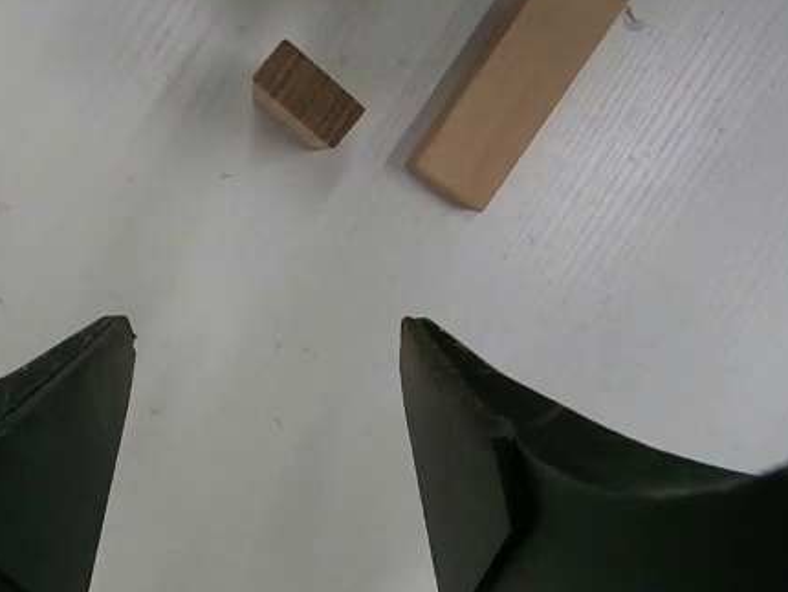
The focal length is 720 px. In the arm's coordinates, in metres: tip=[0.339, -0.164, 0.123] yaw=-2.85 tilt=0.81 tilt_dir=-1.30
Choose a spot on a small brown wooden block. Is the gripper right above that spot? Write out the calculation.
Small brown wooden block: pixel (294, 88)
Going straight down, the gripper lands at: (265, 274)
Error right in the picture ≈ 0.009 m
Error up in the picture ≈ 0.058 m
Picture right, in the arm's axes = (cos(yaw), sin(yaw)) = (cos(-2.85), sin(-2.85)) = (-0.958, -0.287)
Picture up, in the arm's axes = (-sin(yaw), cos(yaw)) = (0.287, -0.958)
Move = error right * picture right + error up * picture up = 0.009 * (-0.958, -0.287) + 0.058 * (0.287, -0.958) = (0.008, -0.058) m
New position = tip + move = (0.339, -0.164) + (0.008, -0.058) = (0.347, -0.222) m
Distance to move = sqrt(0.008^2 + (-0.058)^2) = 0.059 m
Lined up (within 0.02 m)? 0.059 >= 0.02, so no
